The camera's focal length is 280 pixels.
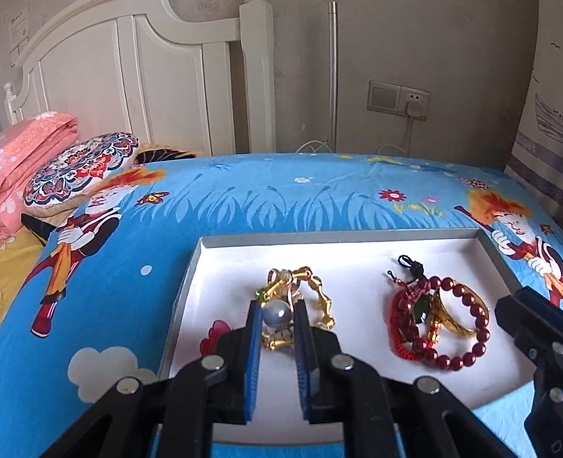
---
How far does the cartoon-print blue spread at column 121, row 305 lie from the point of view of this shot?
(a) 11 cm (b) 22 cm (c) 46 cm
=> b
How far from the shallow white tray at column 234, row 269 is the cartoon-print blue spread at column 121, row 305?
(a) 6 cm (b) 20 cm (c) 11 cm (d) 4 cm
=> c
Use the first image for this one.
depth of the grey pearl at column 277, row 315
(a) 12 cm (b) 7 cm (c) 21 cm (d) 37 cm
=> a
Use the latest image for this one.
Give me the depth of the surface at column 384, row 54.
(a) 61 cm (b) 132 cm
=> a
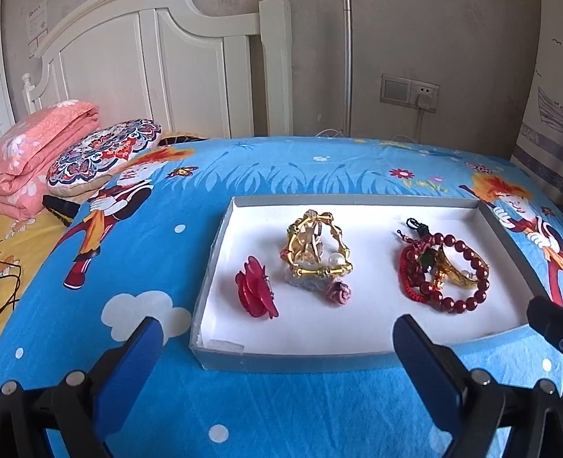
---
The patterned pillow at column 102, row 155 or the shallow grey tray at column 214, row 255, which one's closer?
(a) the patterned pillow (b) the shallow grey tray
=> b
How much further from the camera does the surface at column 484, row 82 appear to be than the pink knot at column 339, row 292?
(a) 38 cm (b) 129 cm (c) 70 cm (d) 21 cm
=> a
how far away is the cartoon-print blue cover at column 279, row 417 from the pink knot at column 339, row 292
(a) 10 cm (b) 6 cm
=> a
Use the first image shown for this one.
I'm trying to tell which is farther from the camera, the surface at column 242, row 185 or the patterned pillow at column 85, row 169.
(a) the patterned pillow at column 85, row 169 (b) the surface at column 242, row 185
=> a
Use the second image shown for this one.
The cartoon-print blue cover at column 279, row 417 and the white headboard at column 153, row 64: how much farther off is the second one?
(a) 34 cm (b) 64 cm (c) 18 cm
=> b
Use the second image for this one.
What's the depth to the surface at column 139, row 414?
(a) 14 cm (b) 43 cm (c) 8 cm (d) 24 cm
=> a
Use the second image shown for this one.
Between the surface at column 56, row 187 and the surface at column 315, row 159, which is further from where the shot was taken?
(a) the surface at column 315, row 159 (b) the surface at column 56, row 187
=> b
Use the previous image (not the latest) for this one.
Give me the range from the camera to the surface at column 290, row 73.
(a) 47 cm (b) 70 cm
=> b
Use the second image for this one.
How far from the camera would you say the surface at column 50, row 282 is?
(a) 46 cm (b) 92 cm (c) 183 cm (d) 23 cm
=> d
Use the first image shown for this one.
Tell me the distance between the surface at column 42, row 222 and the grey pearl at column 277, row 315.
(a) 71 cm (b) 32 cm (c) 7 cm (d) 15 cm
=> a
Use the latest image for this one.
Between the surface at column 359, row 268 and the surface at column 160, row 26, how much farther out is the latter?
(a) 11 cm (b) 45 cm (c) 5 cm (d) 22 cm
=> b
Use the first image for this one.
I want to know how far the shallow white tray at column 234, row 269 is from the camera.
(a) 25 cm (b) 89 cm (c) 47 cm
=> a
